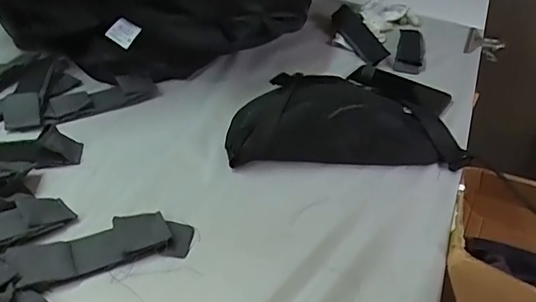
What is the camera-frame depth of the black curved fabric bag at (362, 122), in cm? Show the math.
Edge pixels: (224, 148), (465, 151)
Real size across the line of sight ~ 32.7 cm
Size in the image = sqrt((465 - 224)**2 + (151 - 148)**2) = 241 px
Focal length ~ 470 px
Depth = focal length * real size / size in the image = 470 * 32.7 / 241 = 63.8 cm
